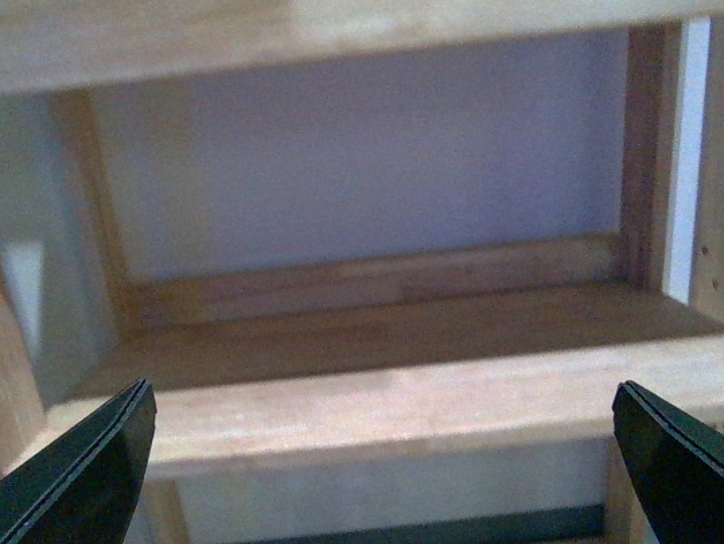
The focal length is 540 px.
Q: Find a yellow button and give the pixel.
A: No yellow button in this image.
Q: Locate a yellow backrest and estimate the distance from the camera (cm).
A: Can't see any yellow backrest.
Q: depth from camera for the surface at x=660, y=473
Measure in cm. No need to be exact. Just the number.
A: 9
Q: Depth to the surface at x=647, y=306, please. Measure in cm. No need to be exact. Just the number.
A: 58
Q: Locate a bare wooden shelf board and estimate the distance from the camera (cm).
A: x=417, y=392, 45 centimetres
